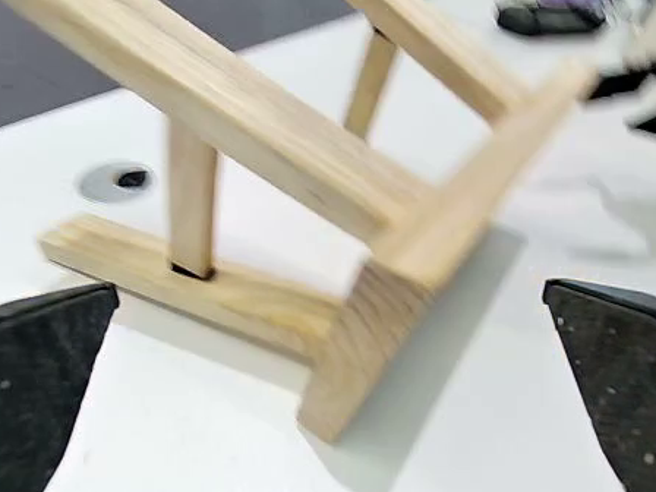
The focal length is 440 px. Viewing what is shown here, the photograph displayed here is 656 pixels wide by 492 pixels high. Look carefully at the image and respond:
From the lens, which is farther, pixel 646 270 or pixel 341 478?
pixel 646 270

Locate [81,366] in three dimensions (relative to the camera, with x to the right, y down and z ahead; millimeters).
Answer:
(-48, 24, 88)

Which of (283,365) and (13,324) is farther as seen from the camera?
(283,365)

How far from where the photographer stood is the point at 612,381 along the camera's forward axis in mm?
70

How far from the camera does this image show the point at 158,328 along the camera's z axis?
0.270 metres

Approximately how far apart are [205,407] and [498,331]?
0.613 feet

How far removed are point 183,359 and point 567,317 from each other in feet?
0.719

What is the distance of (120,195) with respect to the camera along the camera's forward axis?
1.190ft

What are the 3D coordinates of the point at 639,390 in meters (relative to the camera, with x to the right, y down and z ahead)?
(0.048, 0.022, 0.063)

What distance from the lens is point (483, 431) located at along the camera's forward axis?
229 mm

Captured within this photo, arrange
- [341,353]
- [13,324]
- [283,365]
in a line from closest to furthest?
[13,324], [341,353], [283,365]

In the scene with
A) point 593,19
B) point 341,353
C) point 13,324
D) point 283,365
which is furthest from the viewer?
point 593,19

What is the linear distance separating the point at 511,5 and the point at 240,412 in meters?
0.853

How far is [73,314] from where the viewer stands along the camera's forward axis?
0.086m

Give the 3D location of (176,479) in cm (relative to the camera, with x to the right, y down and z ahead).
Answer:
(-7.1, 11.0, 20.6)

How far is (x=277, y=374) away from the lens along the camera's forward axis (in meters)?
0.249

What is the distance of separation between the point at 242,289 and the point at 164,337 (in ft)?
0.174

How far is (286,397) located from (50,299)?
17.5 cm

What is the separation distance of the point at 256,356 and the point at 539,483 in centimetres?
16.6

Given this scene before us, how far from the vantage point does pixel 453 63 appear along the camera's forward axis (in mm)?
288

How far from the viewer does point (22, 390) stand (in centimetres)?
7.2

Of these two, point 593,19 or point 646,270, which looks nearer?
point 646,270

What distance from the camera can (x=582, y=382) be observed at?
7.9 cm
